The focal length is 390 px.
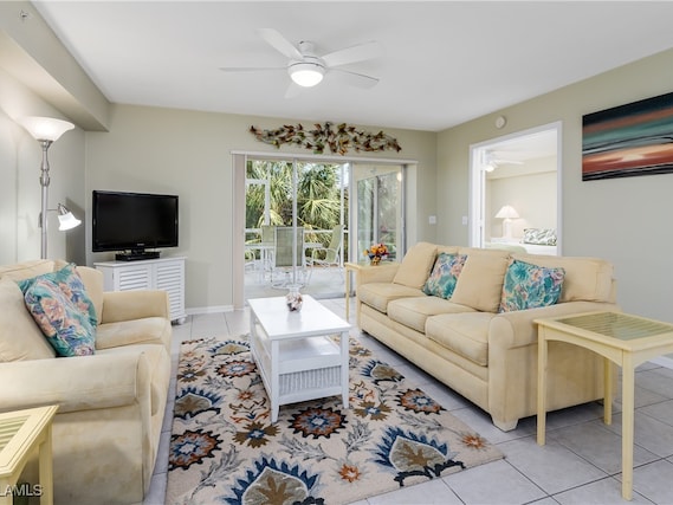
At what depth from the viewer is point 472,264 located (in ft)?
10.2

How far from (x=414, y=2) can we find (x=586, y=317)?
6.96 ft

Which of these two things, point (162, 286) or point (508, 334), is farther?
point (162, 286)

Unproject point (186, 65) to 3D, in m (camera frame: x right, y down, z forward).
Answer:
(-1.31, -1.63, 3.39)

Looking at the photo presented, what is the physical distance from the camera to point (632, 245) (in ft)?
11.0

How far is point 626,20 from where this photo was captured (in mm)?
2635

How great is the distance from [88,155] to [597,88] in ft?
17.6

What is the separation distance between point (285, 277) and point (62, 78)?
4.37m

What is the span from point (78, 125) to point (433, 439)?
14.8 feet

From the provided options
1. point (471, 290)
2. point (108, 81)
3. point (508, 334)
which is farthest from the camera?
point (108, 81)

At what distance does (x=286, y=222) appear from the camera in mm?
6151

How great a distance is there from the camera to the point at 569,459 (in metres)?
1.88

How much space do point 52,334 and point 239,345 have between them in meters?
1.97

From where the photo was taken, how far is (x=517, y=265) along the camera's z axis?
2.70 meters

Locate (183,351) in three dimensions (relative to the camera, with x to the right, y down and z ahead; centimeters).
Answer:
(-136, 89, 346)

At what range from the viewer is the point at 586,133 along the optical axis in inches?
145

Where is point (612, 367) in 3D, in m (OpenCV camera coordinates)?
(1.64, 0.68, 2.29)

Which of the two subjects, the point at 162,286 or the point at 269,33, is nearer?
the point at 269,33

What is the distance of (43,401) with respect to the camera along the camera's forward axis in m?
1.40

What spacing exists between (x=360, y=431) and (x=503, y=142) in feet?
13.3

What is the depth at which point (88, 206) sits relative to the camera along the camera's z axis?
442cm

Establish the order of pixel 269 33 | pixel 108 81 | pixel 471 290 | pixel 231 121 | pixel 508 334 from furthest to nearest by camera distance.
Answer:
pixel 231 121 > pixel 108 81 > pixel 471 290 > pixel 269 33 > pixel 508 334
